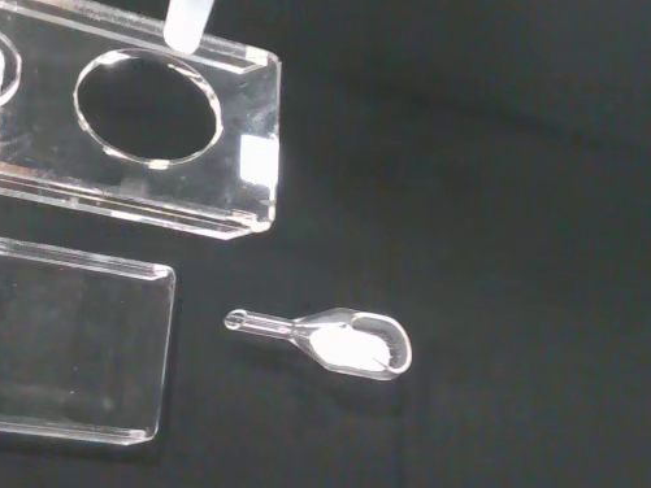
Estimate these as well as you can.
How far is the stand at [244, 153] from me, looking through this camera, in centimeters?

25 cm or so.

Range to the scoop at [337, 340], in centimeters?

Maybe 44 cm.

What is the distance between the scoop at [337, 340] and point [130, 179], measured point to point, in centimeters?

Approximately 23 cm.

